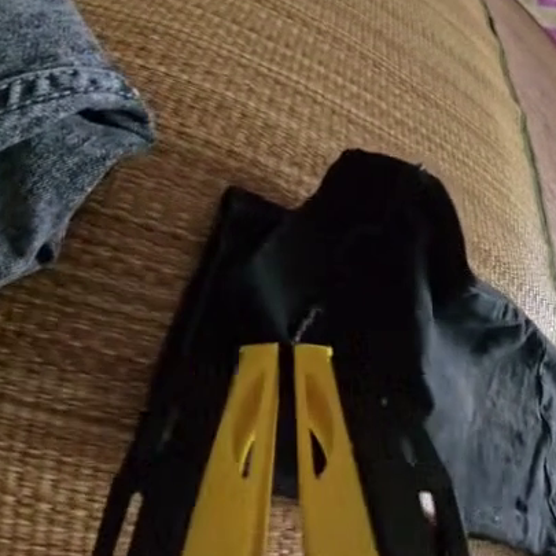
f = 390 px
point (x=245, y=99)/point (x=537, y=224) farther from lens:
point (x=537, y=224)
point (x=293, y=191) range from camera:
29 cm
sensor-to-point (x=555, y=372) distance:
39 cm
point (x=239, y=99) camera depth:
30 cm
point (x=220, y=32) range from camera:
31 cm
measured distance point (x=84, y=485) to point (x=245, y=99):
29 cm
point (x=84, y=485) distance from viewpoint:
17 cm
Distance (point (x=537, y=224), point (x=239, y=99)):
46 cm
